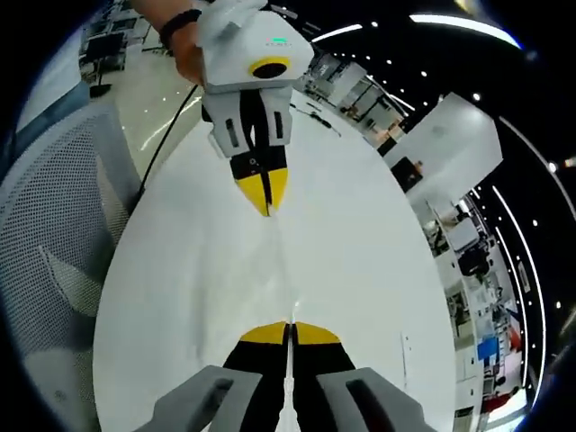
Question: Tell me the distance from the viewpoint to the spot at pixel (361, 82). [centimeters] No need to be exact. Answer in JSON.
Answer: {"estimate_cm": 403}

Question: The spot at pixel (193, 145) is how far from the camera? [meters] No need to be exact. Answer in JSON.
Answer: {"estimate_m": 0.33}

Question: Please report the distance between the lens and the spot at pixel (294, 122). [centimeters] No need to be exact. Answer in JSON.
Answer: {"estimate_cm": 69}

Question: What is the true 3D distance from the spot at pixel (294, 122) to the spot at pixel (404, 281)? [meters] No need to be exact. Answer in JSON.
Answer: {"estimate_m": 0.71}

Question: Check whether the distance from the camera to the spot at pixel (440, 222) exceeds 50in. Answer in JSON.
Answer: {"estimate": true}

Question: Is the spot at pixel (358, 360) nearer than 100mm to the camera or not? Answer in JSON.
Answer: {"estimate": false}

